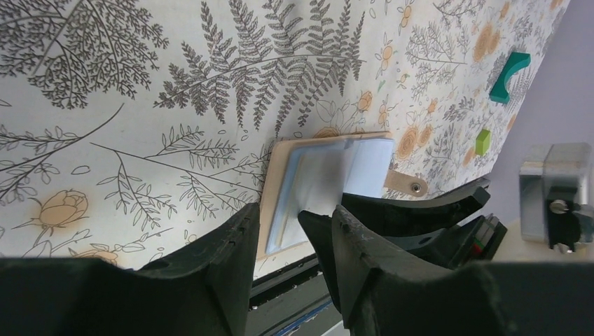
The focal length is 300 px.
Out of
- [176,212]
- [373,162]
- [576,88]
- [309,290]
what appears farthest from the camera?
[576,88]

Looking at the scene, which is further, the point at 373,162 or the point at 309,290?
the point at 309,290

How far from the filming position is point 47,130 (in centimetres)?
12.1

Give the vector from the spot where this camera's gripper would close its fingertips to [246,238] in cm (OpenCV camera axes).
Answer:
(-1.6, 0.5, -4.4)

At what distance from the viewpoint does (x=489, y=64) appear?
0.427 m

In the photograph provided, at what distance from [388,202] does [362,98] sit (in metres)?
0.090

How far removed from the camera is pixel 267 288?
27.6cm

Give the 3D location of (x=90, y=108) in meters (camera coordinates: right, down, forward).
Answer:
(-0.089, -0.027, 0.127)

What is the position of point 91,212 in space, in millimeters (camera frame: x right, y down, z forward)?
(-100, 20, 144)

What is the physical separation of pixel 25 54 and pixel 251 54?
0.320 ft

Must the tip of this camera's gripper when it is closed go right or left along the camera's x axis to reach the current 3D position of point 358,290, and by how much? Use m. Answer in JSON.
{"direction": "right", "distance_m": 0.017}

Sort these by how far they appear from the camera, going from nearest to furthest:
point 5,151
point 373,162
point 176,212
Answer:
1. point 5,151
2. point 176,212
3. point 373,162

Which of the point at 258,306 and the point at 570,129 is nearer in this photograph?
the point at 258,306

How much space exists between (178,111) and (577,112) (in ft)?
2.572

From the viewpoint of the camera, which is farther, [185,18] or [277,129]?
[277,129]

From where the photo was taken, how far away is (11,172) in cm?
11.8

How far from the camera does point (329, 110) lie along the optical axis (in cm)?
23.3

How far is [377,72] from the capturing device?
0.834 ft

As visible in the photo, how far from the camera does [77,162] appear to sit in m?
0.132

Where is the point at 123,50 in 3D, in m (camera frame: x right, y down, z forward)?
(-0.075, -0.051, 0.127)

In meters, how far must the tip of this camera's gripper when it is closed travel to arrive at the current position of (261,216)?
0.081

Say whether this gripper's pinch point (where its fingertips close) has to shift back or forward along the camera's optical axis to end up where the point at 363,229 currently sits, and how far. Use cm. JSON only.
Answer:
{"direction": "back", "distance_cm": 4.4}

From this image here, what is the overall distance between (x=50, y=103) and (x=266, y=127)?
0.364 feet

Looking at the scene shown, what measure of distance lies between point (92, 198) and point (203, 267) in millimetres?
107

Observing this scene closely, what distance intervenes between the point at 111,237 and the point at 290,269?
0.562 feet

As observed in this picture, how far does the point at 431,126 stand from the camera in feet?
1.228

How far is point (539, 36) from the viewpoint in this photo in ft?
1.744
